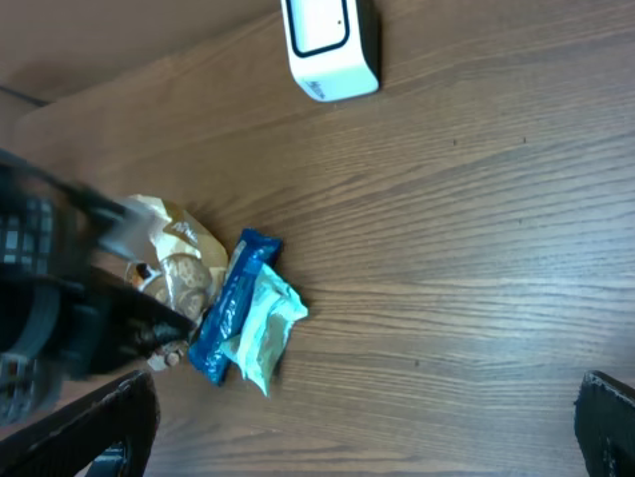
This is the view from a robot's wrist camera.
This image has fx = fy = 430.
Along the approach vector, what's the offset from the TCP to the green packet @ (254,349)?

29.0 cm

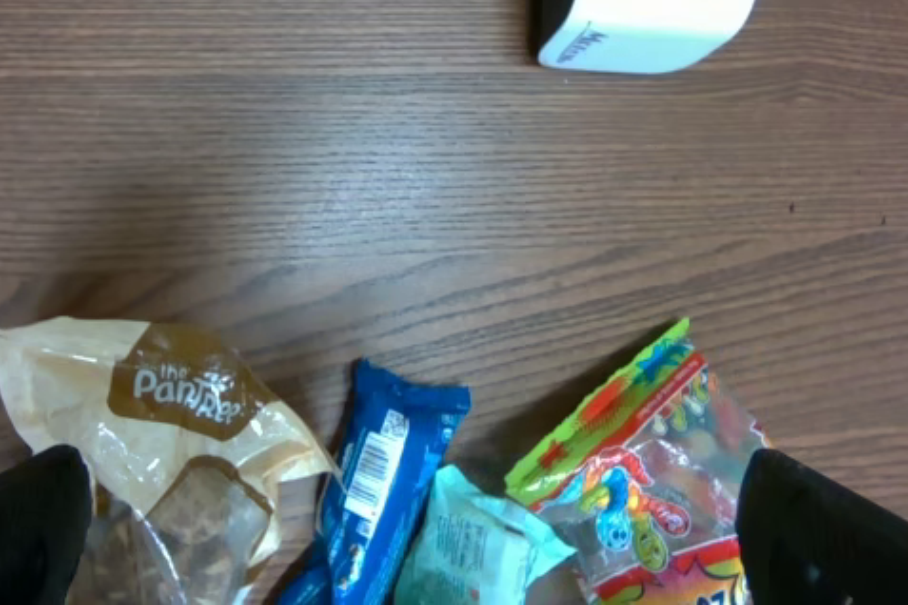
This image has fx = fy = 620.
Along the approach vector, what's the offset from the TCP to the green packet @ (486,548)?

12.7 cm

